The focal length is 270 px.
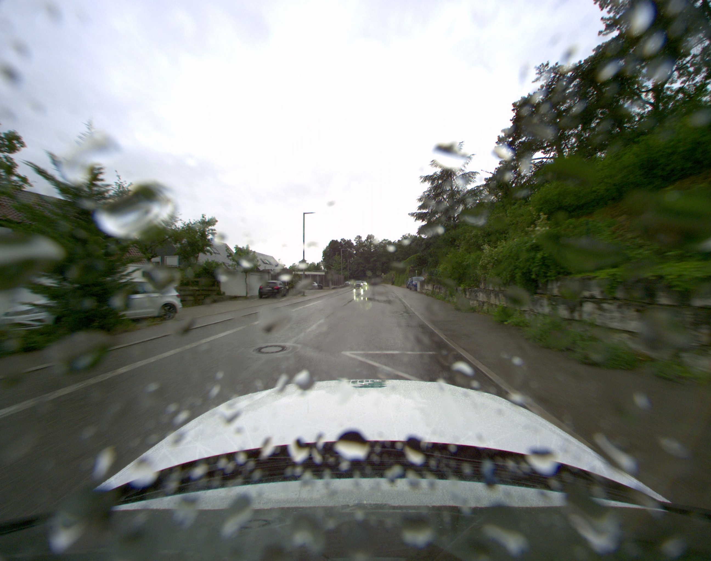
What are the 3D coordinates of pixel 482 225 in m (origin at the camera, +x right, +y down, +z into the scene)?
(8.53, -3.68, 18.51)

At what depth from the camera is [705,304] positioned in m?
3.65

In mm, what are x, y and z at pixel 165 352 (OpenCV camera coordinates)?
(-4215, 1573, 5761)

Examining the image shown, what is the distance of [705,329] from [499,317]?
502 cm

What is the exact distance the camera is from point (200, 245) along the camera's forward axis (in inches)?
768

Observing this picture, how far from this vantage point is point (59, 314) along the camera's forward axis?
616 centimetres

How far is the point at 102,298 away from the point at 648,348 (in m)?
11.8

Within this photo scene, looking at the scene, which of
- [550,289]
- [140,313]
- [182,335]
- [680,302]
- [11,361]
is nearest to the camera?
[680,302]

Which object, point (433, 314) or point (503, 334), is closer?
point (503, 334)

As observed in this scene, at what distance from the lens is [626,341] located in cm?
450

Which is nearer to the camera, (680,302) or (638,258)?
(680,302)

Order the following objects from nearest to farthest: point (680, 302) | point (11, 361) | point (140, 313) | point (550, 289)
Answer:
1. point (680, 302)
2. point (11, 361)
3. point (550, 289)
4. point (140, 313)

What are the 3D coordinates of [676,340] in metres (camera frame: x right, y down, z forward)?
(4.64, 0.90, 3.91)

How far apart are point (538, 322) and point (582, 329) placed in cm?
84

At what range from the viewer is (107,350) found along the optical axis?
5.76 metres

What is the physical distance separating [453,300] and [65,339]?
45.8 ft

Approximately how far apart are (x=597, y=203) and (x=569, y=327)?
803 centimetres

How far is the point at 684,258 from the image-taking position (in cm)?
436

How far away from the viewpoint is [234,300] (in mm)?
21091

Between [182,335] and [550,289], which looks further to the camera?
[182,335]

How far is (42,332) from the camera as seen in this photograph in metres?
6.00

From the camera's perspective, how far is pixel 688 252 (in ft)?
14.2

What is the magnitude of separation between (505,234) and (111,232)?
1904 centimetres
